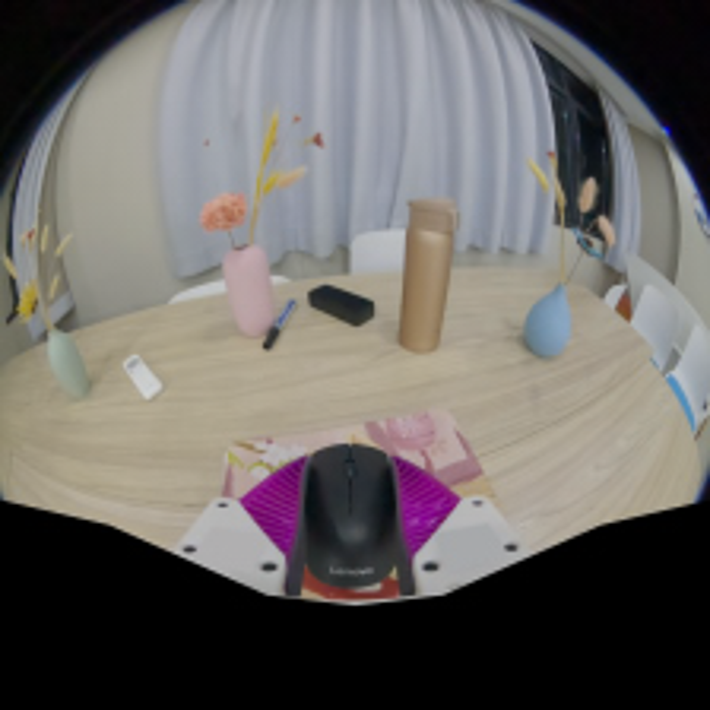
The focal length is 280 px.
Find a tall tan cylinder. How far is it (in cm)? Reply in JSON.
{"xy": [426, 274], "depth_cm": 32.6}
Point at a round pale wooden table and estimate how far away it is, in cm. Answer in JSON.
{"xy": [223, 429], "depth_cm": 28.9}
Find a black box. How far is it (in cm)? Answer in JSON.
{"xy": [340, 305], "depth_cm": 45.9}
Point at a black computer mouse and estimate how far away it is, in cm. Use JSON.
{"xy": [350, 524], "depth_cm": 10.2}
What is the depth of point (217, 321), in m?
0.479
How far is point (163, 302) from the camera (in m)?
0.934
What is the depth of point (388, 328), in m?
0.454
